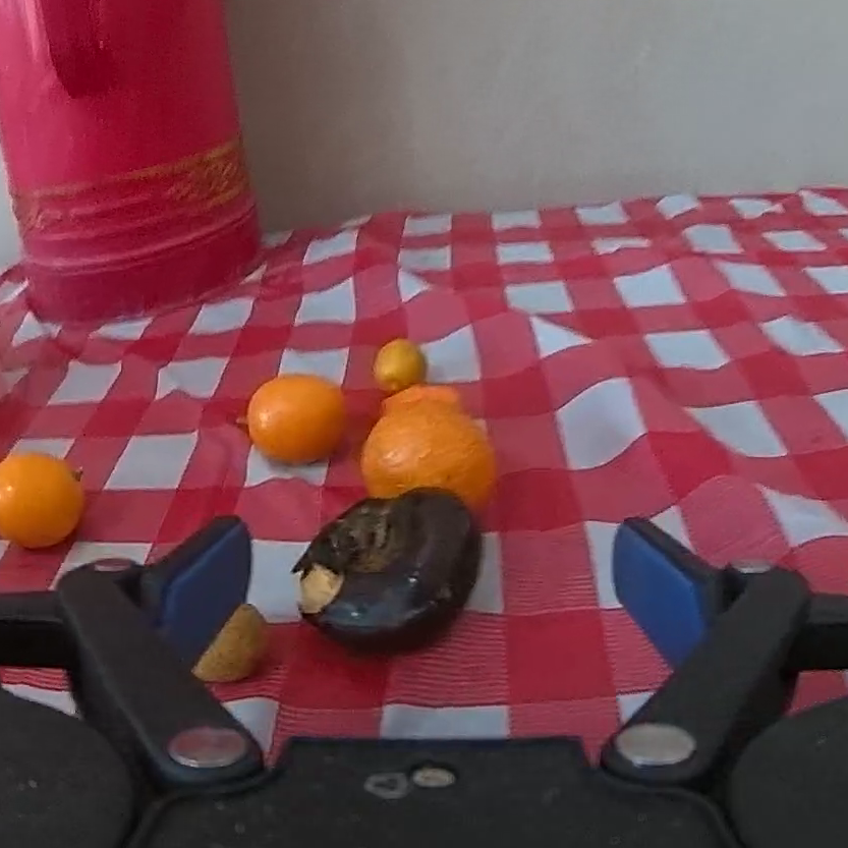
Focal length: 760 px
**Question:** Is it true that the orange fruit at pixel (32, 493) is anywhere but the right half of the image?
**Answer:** yes

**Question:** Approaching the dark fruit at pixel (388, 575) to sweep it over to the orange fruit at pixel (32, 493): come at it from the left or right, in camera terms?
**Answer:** right

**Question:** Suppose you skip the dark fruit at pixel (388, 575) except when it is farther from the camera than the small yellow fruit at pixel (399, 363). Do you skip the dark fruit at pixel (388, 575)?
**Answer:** yes

